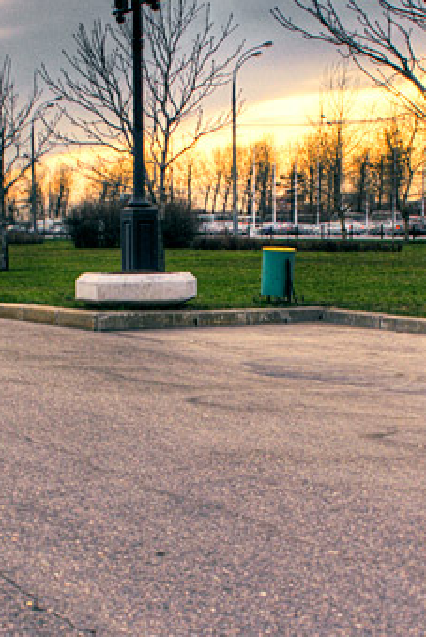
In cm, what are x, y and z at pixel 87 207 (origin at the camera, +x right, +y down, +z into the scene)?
(-644, -562, 6062)

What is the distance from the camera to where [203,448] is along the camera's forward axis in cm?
648

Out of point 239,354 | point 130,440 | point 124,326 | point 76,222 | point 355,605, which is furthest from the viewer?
point 76,222

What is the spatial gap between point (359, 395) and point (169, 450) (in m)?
2.55

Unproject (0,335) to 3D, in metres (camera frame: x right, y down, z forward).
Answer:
(-2.41, 0.19, 13.33)

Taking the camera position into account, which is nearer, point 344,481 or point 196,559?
point 196,559

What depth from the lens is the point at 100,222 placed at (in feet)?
193

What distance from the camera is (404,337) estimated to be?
13.1 m

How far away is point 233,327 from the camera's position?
14437 mm

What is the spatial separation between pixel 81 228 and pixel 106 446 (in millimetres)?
53938

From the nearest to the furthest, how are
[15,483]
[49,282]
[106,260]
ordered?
[15,483], [49,282], [106,260]

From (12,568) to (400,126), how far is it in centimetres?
6603

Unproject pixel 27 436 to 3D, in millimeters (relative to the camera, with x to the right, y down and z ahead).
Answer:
(-1070, 680, 6718)

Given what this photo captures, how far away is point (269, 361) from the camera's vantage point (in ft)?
35.0

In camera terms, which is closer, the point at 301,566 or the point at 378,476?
the point at 301,566

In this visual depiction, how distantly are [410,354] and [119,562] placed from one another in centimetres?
742

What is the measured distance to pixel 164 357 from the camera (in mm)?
10967

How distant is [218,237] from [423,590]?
57.0 m

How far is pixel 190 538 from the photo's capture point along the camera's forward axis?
4627mm

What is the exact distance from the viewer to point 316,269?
31.1m

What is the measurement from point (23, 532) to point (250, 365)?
5.86m

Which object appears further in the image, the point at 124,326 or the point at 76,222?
the point at 76,222

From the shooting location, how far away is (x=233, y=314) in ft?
48.8
